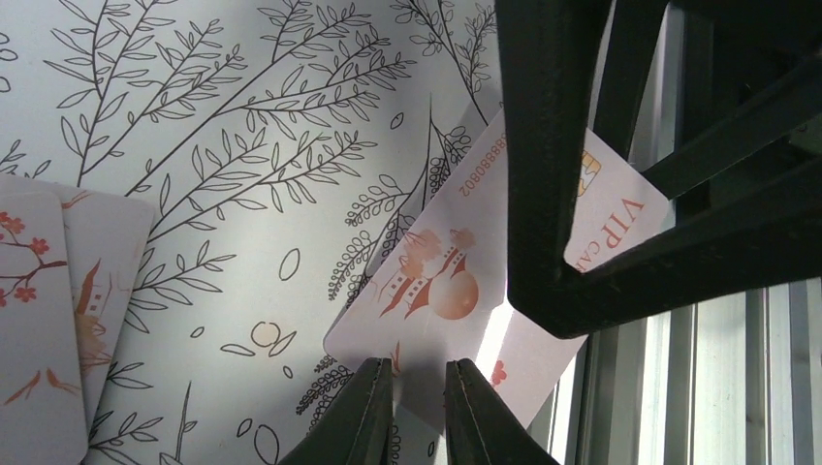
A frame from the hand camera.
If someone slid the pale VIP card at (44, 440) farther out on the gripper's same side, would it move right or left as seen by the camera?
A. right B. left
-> B
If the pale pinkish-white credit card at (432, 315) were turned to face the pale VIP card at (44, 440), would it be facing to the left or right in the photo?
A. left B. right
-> A
